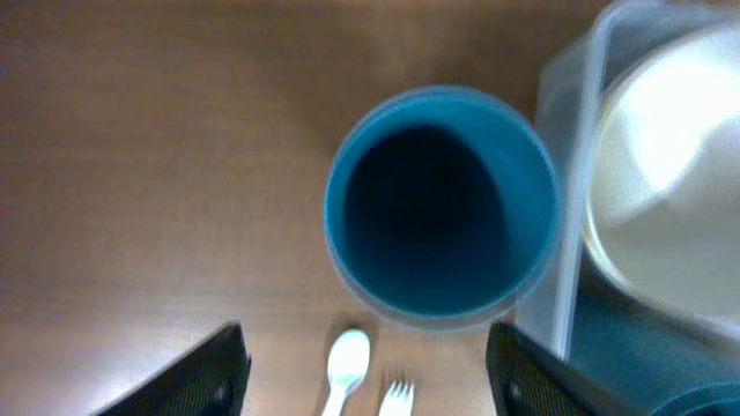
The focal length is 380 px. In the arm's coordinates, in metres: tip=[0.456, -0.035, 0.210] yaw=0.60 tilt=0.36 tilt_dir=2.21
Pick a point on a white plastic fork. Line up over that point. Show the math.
White plastic fork: pixel (399, 396)
Where the gripper would land: (370, 279)
Gap right in the picture ≈ 0.024 m
Gap up in the picture ≈ -0.156 m
Picture right, in the arm's axes = (cos(yaw), sin(yaw)) = (cos(0.60), sin(0.60)) = (0.825, 0.565)
Picture up, in the arm's axes = (-sin(yaw), cos(yaw)) = (-0.565, 0.825)
Move = gap right × picture right + gap up × picture up = 0.024 × (0.825, 0.565) + (-0.156) × (-0.565, 0.825) = (0.108, -0.115) m
Target = tip + move = (0.456, -0.035) + (0.108, -0.115) = (0.564, -0.150) m
Length of the move = √(0.108² + (-0.115)²) = 0.158 m
Lined up to begin with (within 0.02 m)? 0.158 ≥ 0.02, so no
